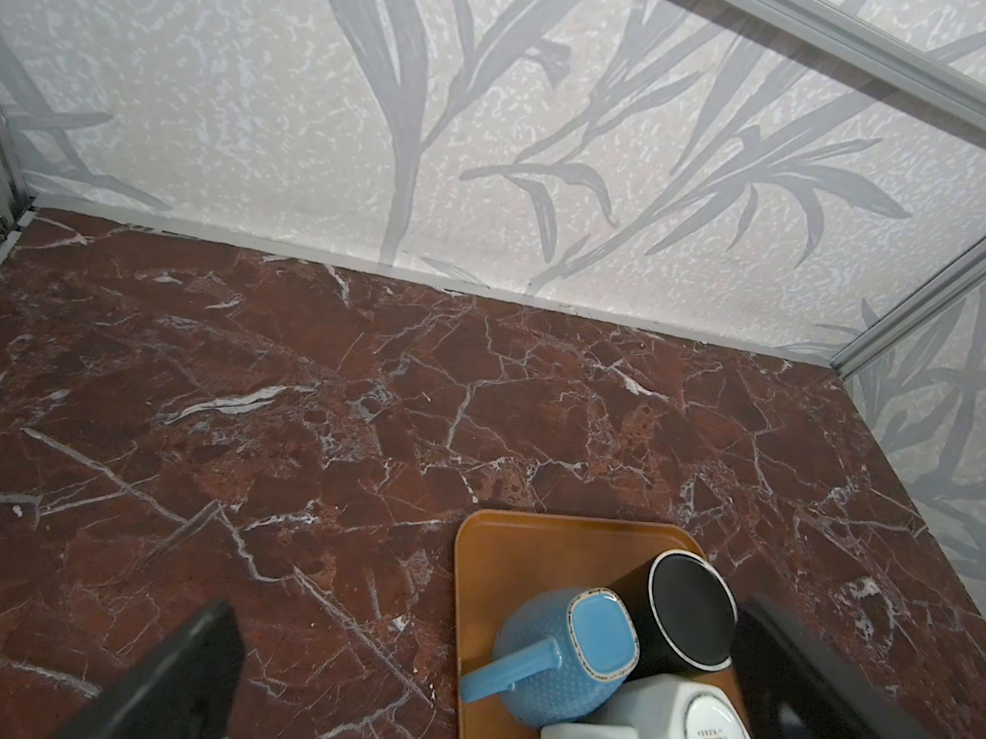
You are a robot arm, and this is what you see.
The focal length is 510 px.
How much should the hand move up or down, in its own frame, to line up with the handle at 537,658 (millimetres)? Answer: Down: 237 millimetres
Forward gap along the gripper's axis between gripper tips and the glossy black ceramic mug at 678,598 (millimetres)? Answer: 199 millimetres
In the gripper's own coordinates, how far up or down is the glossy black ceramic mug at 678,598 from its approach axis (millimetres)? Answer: Down: 251 millimetres
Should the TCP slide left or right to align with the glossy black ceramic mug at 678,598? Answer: Right
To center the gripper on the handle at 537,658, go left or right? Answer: Right
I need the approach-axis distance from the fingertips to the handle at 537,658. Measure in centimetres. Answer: 14.9 centimetres
